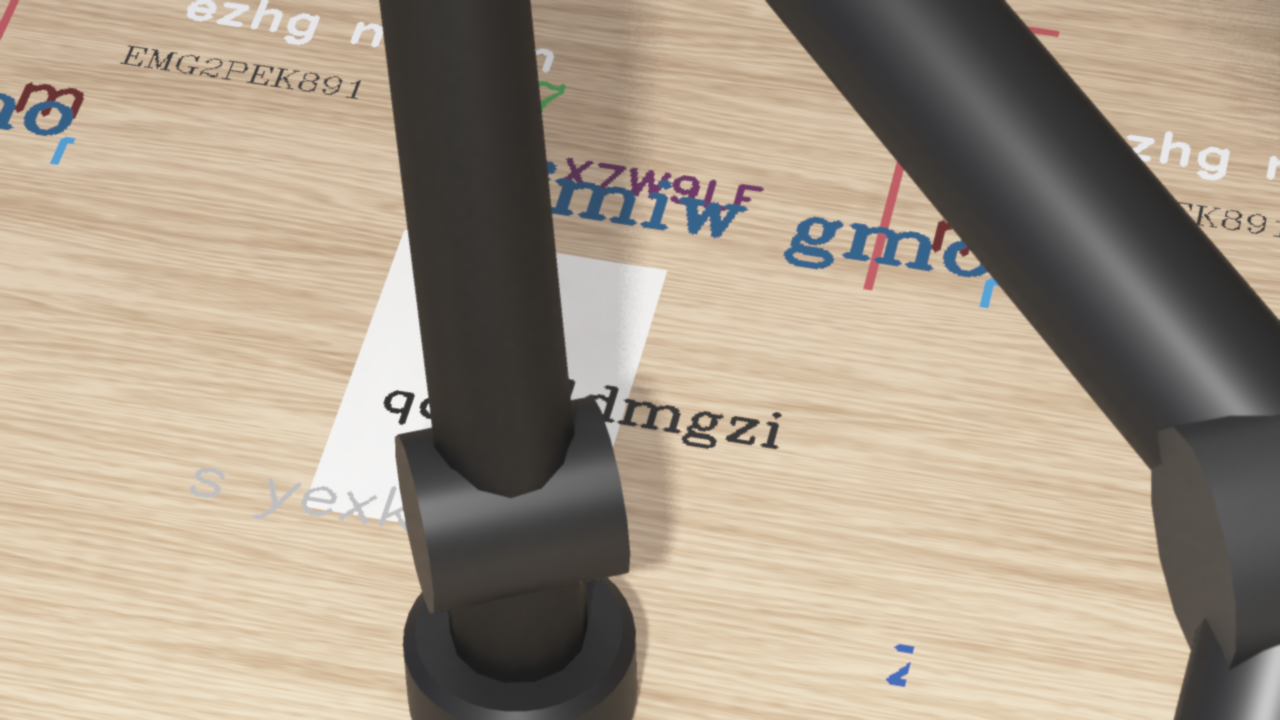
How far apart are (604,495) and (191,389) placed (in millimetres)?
229

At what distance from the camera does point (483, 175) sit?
3.917 ft

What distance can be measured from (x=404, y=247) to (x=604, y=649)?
8.53 inches

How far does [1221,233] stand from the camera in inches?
58.25

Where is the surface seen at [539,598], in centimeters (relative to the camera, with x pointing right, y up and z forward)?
(-3.0, -7.0, 128.4)

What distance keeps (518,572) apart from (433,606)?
0.089 ft

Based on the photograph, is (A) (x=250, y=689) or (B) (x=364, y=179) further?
(B) (x=364, y=179)

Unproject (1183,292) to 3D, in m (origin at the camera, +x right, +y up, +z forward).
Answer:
(0.115, 0.014, 0.923)

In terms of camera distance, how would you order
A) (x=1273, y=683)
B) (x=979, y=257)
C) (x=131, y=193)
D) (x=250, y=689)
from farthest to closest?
(x=131, y=193) → (x=250, y=689) → (x=979, y=257) → (x=1273, y=683)

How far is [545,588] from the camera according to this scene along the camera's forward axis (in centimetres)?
127.4

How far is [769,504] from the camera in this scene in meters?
1.402

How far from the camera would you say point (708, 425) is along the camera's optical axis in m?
1.425

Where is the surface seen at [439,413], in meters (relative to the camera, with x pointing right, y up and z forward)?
(-0.057, -0.015, 1.248)

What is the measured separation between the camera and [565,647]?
130.8 cm

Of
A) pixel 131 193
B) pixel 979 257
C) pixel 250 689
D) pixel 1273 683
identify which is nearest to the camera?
pixel 1273 683

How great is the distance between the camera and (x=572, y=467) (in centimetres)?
125.9

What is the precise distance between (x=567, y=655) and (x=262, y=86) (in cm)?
31.0

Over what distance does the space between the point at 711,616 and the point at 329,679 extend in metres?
0.121

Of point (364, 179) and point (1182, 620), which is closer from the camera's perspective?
point (1182, 620)

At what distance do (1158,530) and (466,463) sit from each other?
355mm

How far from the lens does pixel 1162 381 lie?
91.8cm

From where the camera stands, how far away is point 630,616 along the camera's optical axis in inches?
52.42

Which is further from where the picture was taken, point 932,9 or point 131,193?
point 131,193
